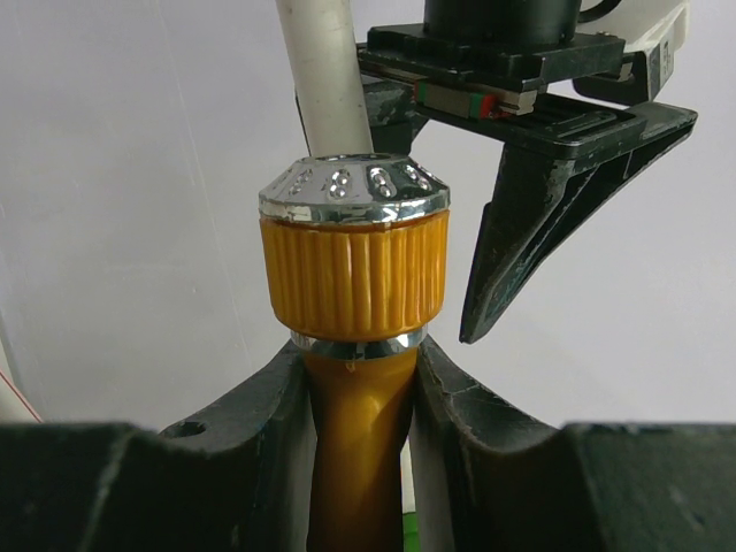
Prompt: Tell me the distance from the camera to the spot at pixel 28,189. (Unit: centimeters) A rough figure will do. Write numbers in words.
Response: Fifty-three centimetres.

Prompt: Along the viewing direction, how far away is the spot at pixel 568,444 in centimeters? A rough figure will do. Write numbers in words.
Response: Four centimetres.

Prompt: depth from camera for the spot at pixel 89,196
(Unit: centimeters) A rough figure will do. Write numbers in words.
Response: Fifty-three centimetres.

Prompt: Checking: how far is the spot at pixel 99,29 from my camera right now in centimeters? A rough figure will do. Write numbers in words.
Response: Fifty-two centimetres.

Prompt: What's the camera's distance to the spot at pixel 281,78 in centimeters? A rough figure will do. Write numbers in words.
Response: Fifty-four centimetres.

